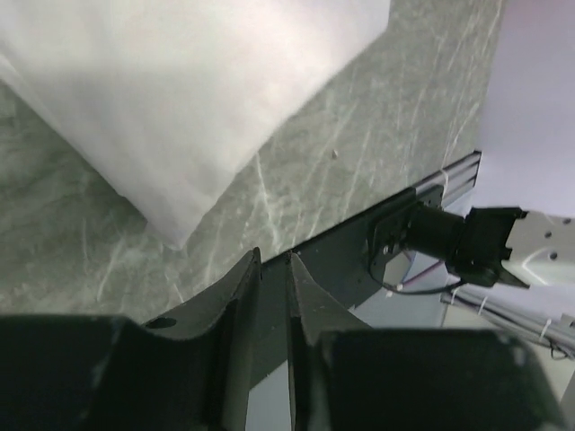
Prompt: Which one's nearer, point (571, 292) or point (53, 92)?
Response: point (53, 92)

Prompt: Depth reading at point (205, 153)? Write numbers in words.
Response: twenty-one centimetres

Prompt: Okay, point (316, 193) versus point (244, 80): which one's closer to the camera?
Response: point (244, 80)

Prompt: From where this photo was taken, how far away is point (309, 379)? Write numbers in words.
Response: five centimetres

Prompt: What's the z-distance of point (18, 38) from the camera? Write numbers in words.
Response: fourteen centimetres

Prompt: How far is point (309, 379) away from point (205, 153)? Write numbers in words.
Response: eighteen centimetres

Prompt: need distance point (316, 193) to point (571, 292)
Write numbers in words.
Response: fifty-seven centimetres

